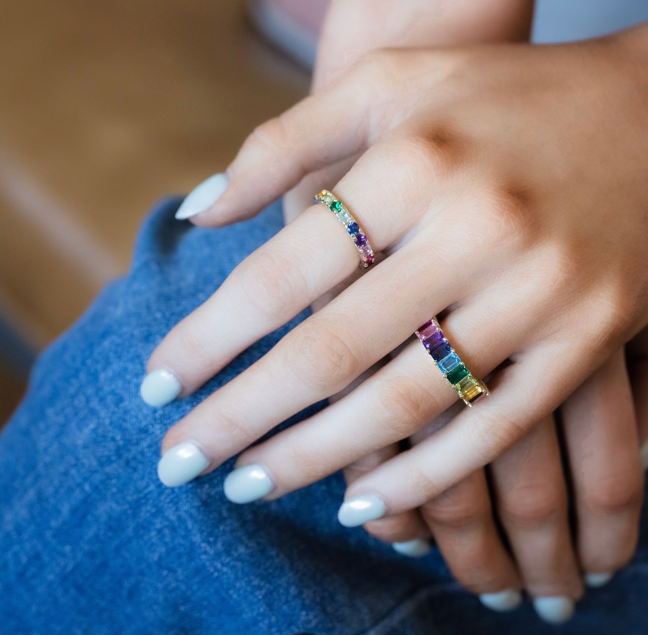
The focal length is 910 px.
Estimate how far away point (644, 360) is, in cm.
24.5
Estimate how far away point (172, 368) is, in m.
0.206
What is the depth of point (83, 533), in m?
0.213
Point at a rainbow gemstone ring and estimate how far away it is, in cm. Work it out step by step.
Position in the image: (450, 363)
Endpoints: (422, 325), (476, 399)
Size in pixels = √((476 - 422)² + (399 - 325)²) = 92 px
Actual size ≈ 2.0 cm
Distance = focal length × actual size / size in pixels = 910 × 2.0 / 92 = 19.8 cm
